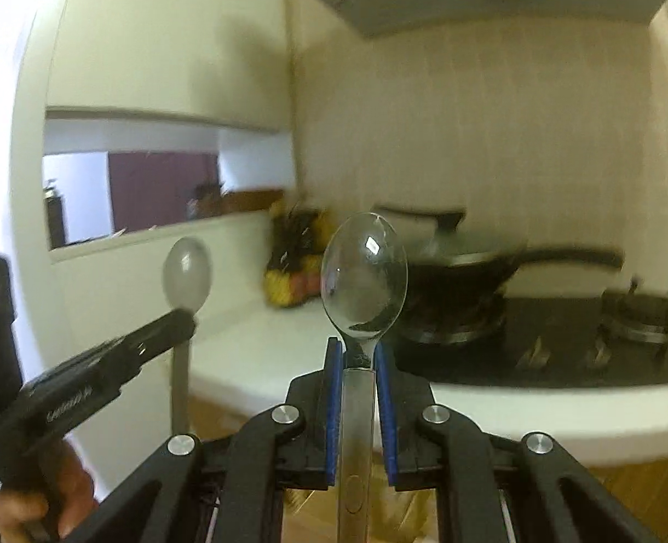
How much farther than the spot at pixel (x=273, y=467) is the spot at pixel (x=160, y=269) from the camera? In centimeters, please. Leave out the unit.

55.1

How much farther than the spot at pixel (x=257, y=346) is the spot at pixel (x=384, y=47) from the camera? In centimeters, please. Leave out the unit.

16.9

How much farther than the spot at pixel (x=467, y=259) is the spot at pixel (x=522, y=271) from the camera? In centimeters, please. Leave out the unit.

31.7

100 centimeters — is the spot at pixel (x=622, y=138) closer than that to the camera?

Yes

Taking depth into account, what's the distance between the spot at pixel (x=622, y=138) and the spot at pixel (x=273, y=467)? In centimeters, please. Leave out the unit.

98.0

